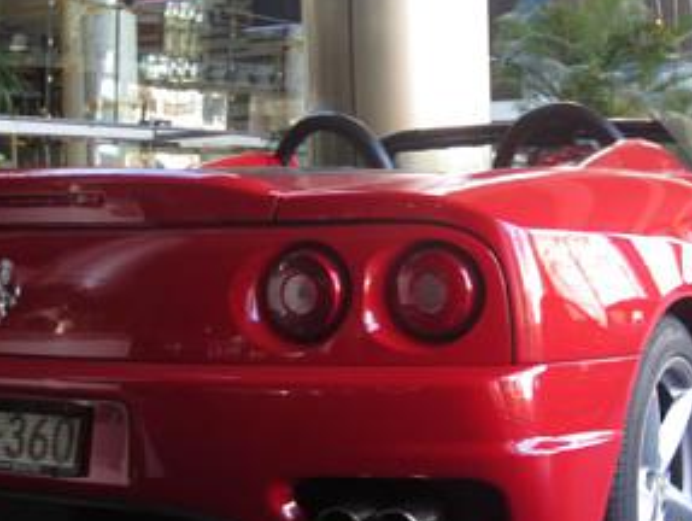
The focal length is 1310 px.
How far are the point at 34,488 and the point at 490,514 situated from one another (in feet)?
2.71

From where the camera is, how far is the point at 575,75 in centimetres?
1091

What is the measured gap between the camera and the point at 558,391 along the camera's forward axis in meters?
2.28

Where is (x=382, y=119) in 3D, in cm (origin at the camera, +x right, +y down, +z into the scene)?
(19, -73, 683)

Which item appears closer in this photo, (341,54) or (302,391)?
(302,391)

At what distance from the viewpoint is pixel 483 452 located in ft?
7.18

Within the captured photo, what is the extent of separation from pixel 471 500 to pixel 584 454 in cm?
22

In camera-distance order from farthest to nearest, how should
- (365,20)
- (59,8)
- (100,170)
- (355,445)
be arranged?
(59,8) > (365,20) > (100,170) > (355,445)

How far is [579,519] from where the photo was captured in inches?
91.1

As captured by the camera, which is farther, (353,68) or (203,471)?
(353,68)

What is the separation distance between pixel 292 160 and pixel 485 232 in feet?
7.94

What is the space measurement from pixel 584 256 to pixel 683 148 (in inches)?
52.3

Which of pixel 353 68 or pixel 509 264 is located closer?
pixel 509 264

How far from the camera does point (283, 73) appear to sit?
17.3m

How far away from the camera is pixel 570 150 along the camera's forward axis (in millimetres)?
3836

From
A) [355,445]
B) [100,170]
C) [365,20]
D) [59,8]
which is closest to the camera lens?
[355,445]

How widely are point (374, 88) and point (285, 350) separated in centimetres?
460

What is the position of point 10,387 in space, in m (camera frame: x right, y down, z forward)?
(-0.61, 0.23, 2.48)

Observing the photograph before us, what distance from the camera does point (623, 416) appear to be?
245 centimetres

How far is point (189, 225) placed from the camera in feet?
7.96

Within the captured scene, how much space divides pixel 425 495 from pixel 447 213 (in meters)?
0.49

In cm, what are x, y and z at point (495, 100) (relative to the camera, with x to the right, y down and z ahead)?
(134, -144, 1172)

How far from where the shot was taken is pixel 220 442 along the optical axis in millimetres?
2280
